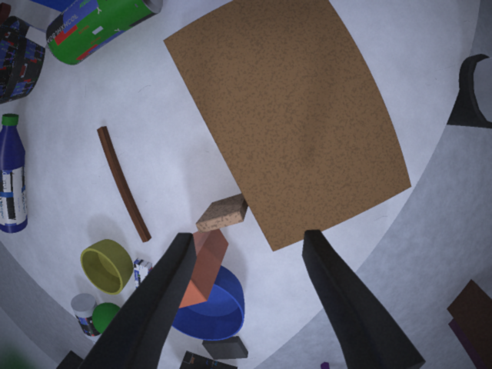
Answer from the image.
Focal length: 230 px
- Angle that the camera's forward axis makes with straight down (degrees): 16 degrees
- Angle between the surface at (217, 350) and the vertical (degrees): 90 degrees
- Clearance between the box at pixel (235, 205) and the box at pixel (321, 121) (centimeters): 0.5 cm
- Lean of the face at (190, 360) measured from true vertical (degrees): 0 degrees
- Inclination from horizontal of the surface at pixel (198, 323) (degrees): 81 degrees
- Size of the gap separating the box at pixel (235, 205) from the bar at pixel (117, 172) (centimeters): 8.9 cm
